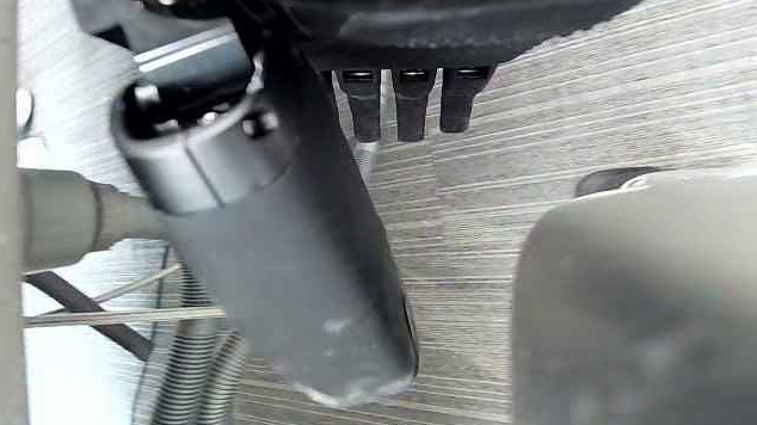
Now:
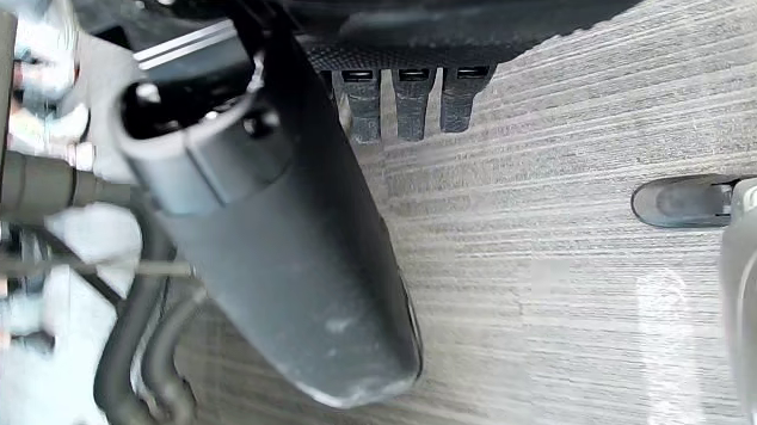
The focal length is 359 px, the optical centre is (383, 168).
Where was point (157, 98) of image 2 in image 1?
on the gripper
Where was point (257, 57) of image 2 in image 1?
on the gripper
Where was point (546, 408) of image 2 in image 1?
hidden
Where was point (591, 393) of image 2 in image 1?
hidden
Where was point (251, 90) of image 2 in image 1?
on the gripper
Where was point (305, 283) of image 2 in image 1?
on the gripper
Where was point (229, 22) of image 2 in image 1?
on the gripper
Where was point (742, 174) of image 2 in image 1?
out of view
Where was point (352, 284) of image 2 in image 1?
on the gripper
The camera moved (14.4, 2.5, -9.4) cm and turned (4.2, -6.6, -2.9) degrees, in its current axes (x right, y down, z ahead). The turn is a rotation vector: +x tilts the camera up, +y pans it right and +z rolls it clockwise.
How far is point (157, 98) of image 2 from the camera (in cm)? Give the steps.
Same point in image 1: it moves with the camera, so can't triangulate
Depth ≈ 5.7 cm
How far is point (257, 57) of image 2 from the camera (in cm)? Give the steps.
Same point in image 1: it moves with the camera, so can't triangulate
Depth ≈ 5.5 cm
